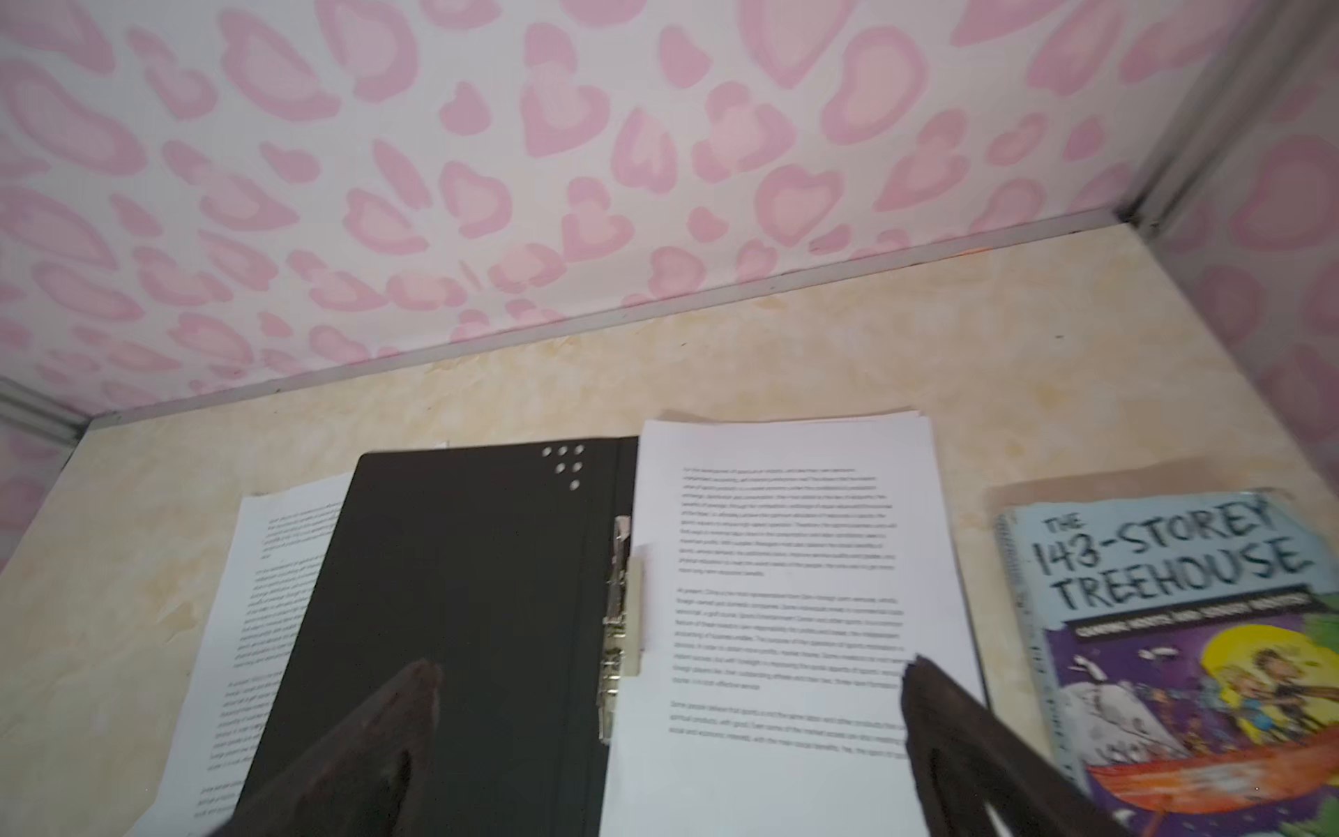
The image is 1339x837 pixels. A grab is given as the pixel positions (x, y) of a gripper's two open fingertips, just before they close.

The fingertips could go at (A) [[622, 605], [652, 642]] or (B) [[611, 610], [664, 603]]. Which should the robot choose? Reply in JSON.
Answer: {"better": "B", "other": "slips"}

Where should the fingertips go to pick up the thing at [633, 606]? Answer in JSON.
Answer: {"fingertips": [[616, 617], [658, 616]]}

